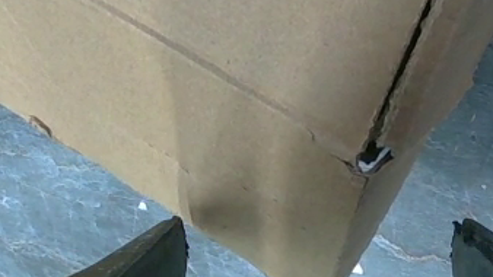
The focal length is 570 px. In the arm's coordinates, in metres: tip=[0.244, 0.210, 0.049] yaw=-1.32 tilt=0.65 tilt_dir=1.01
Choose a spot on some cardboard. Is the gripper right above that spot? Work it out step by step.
Cardboard: pixel (228, 6)
Spot straight below the gripper: (316, 233)
Gap right in the image ≈ -0.002 m
Gap up in the image ≈ 0.061 m
Image right, in the arm's axes = (cos(yaw), sin(yaw)) = (cos(-1.32), sin(-1.32)) = (0.248, -0.969)
Image up, in the arm's axes = (-sin(yaw), cos(yaw)) = (0.969, 0.248)
Move = gap right × image right + gap up × image up = -0.002 × (0.248, -0.969) + 0.061 × (0.969, 0.248) = (0.059, 0.017) m
New position = tip + move = (0.244, 0.210) + (0.059, 0.017) = (0.303, 0.227) m
Distance to move = √(0.059² + 0.017²) = 0.061 m
Lined up (within 0.02 m)? 0.061 ≥ 0.02, so no
